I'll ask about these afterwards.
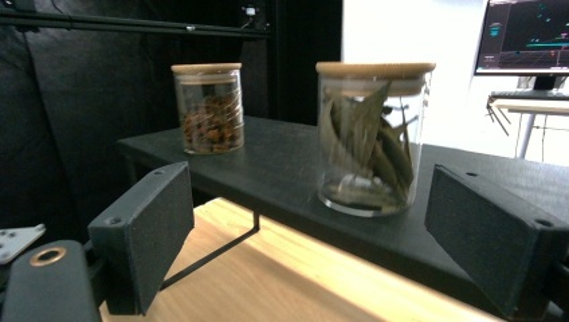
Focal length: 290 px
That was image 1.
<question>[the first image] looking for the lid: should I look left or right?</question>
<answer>Left.</answer>
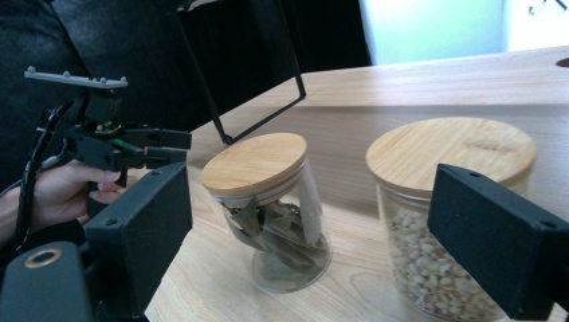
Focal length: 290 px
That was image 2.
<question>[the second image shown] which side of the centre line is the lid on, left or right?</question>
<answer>Right.</answer>
